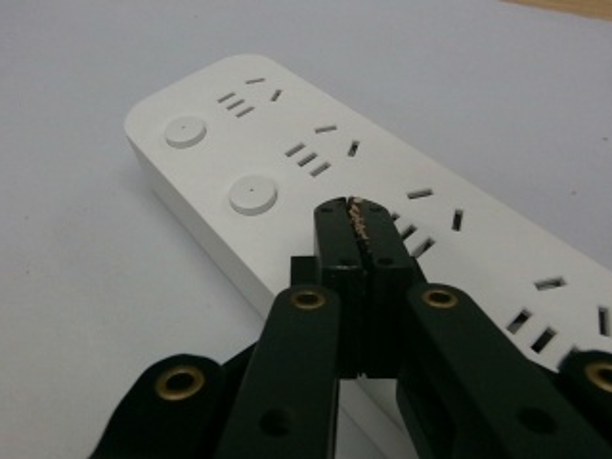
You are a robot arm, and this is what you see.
The power strip at pixel [440, 238] lies at roughly 116mm from the camera.
The surface at [578, 287] appears at a camera distance of 103mm.
From the look of it, the surface at [75, 257] is 164mm from the camera.
The surface at [578, 287] and the power strip at pixel [440, 238] sit about 36mm from each other.
For the surface at [414, 39] versus the surface at [243, 297], closer to the camera is the surface at [243, 297].
Measured from the camera, the surface at [39, 201] is 187mm away.
